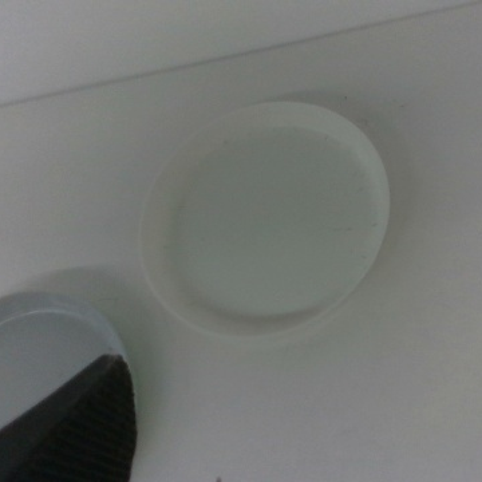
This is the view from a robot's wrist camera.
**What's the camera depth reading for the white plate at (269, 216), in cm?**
44.0

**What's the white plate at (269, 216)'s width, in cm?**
18.0

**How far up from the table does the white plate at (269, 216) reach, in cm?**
1.6

